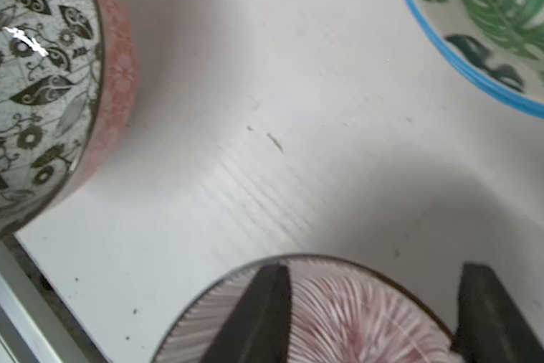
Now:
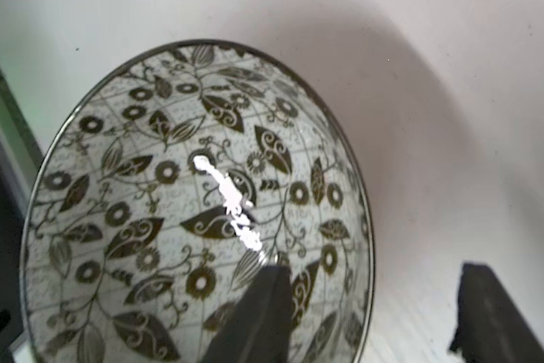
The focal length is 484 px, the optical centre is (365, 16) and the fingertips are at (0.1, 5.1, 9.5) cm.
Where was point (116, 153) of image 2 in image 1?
out of view
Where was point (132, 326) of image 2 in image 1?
out of view
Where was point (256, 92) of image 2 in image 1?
out of view
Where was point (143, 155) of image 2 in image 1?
out of view
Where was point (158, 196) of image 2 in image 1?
out of view
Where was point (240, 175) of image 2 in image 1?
[56, 51]
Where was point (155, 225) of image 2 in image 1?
out of view
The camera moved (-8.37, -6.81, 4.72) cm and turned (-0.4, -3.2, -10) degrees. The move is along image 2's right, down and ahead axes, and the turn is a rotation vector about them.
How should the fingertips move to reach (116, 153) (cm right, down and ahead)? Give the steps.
Match in image 1: out of view, so can't triangulate
Depth by eye ≈ 17.1 cm
Right of the camera ≈ -8.9 cm
Down from the camera ≈ 4.5 cm
Offset = (right, down, depth) − fingertips = (-8.9, 4.5, 17.1) − (0.1, 5.1, 9.5) = (-9.0, -0.6, 7.6) cm
Between the fingers? no
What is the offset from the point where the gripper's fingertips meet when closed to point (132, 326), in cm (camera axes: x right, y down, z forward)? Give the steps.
Match in image 1: out of view, so can't triangulate
Depth by eye ≈ 16.5 cm
Right of the camera ≈ -8.0 cm
Down from the camera ≈ 9.9 cm
Offset = (right, down, depth) − fingertips = (-8.0, 9.9, 16.5) − (0.1, 5.1, 9.5) = (-8.1, 4.8, 7.0) cm
Between the fingers? no
